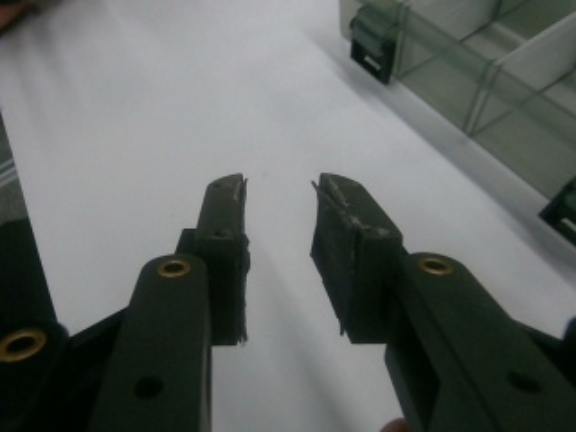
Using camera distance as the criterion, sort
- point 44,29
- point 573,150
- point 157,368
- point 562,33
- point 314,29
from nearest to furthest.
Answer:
point 157,368 < point 573,150 < point 562,33 < point 314,29 < point 44,29

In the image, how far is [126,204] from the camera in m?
0.195

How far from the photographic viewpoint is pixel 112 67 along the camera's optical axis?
9.76 inches

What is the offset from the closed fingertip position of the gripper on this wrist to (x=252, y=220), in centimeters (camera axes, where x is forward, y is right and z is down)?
(6.7, -1.5, -0.4)

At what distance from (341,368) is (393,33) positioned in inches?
5.59

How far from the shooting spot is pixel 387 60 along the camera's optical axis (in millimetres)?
186

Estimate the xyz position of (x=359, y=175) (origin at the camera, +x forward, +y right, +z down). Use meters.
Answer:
(0.182, 0.032, -0.018)

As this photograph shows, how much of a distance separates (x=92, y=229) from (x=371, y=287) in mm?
161

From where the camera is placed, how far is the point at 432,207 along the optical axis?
0.556 feet

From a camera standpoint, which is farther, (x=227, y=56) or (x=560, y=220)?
(x=227, y=56)

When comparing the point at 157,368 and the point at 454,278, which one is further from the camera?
the point at 454,278

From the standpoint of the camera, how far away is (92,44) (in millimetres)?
264

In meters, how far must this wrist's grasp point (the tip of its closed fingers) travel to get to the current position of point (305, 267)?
0.056

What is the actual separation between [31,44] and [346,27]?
235 mm

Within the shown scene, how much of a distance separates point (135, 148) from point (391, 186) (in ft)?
0.449

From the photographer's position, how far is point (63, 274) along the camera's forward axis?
7.13 inches

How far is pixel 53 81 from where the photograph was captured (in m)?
0.252

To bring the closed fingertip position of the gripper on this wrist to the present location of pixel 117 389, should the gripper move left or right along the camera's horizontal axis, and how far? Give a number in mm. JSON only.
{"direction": "left", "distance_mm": 20}

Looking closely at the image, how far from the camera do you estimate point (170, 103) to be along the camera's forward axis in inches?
8.79

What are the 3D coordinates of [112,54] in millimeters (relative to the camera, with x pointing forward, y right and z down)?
(254, -119, -109)

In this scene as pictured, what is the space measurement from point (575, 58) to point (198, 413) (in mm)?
213

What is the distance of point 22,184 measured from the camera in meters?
0.213

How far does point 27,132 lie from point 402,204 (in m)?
0.226

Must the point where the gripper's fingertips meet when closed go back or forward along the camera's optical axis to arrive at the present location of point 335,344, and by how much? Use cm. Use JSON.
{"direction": "forward", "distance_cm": 3.7}

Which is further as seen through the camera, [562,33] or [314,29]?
[314,29]

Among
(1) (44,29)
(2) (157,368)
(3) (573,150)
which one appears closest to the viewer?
(2) (157,368)

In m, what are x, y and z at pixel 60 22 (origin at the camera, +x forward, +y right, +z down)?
(0.284, -0.174, -0.149)
